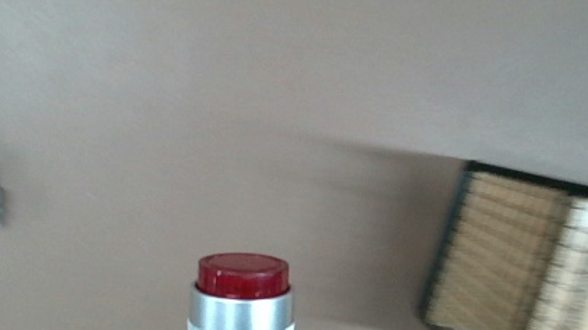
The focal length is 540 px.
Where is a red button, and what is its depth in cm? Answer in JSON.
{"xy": [227, 275], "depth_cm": 13.3}
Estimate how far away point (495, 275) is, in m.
0.425
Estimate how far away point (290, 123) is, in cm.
48.7
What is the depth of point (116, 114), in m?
0.473
